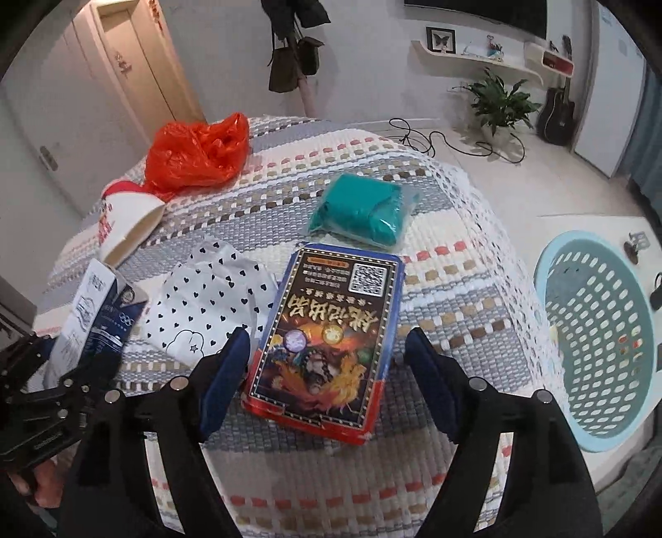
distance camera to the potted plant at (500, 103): 97.7 centimetres.
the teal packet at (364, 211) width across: 5.1 centimetres.
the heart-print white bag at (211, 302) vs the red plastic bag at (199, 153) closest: The heart-print white bag.
